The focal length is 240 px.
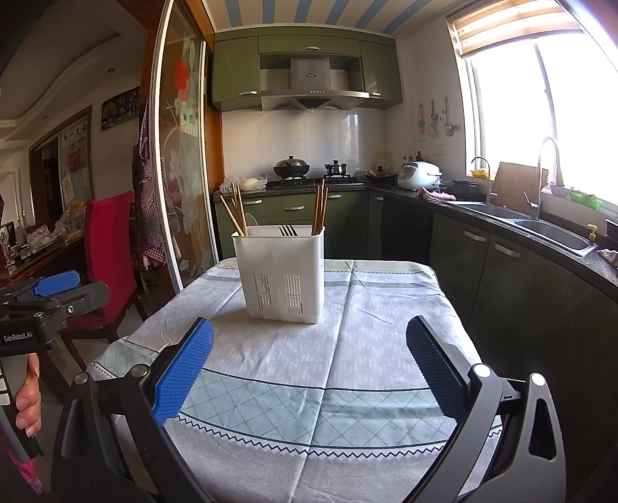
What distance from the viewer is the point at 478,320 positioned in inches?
31.72

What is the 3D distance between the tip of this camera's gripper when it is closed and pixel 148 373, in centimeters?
8.8

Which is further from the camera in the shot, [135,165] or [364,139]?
[364,139]

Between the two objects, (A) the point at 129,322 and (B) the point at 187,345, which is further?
(A) the point at 129,322

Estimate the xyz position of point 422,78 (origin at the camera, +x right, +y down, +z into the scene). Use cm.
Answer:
(104.9, -160.2, 152.3)

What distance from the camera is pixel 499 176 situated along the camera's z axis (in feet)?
3.486

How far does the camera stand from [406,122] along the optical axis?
1.932 m

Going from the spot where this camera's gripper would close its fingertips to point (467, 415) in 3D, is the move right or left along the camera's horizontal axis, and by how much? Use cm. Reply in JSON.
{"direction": "right", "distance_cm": 4.5}

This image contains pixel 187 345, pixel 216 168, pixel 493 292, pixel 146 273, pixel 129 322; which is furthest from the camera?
pixel 216 168

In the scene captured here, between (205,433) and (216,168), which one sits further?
(216,168)

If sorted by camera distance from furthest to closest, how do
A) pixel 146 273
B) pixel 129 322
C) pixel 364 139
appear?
pixel 364 139
pixel 146 273
pixel 129 322

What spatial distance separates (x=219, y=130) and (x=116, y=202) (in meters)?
1.537

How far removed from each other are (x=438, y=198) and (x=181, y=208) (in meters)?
1.431

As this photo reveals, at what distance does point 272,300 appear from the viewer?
0.402 meters

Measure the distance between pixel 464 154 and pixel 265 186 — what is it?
1.709 metres

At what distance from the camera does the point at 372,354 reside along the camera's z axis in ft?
1.061

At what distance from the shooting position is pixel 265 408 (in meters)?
0.244

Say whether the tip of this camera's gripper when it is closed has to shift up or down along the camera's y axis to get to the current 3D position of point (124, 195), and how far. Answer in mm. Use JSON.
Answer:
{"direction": "up", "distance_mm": 344}

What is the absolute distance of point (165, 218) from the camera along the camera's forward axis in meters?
0.927

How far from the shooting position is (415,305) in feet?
1.412

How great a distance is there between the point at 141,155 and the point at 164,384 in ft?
4.639

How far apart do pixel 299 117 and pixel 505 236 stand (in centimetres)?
216.5

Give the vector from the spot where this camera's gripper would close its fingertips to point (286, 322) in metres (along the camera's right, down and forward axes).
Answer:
(-0.039, 0.083, 0.284)

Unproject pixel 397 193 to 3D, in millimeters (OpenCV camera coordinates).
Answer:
(595, -406, 1452)

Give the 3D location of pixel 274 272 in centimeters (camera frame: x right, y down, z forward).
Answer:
(-5.2, 2.8, 37.8)

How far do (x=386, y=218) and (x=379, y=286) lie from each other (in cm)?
126.0

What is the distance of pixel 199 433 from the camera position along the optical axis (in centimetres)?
20.0
